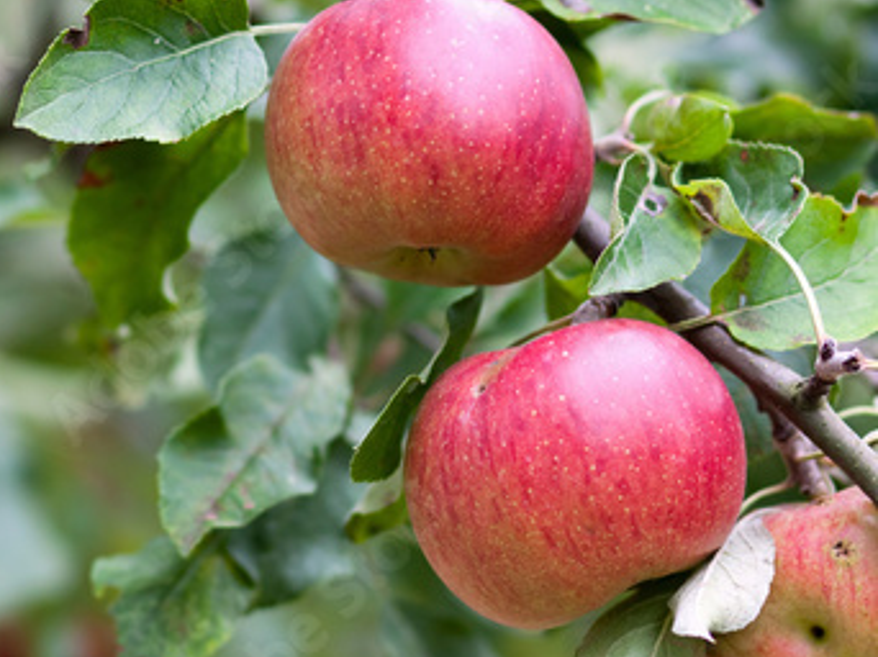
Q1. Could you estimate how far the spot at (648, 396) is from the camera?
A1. 43.8 cm

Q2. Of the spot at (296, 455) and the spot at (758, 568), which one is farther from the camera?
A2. The spot at (296, 455)

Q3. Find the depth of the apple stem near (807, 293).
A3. 44.8 cm

